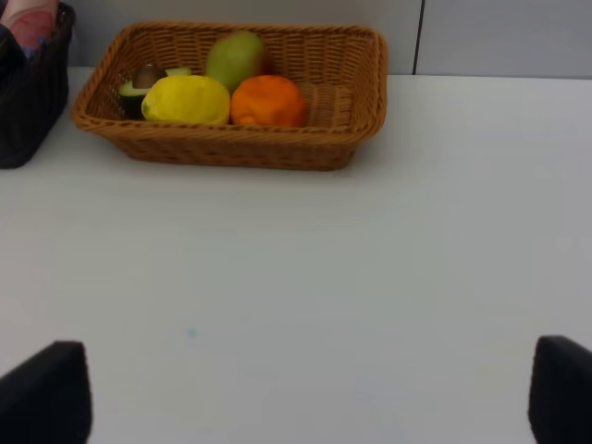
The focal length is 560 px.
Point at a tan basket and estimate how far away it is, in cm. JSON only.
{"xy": [342, 111], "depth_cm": 60.8}
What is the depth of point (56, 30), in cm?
58.9
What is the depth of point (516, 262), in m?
0.476
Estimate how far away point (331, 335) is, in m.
0.431
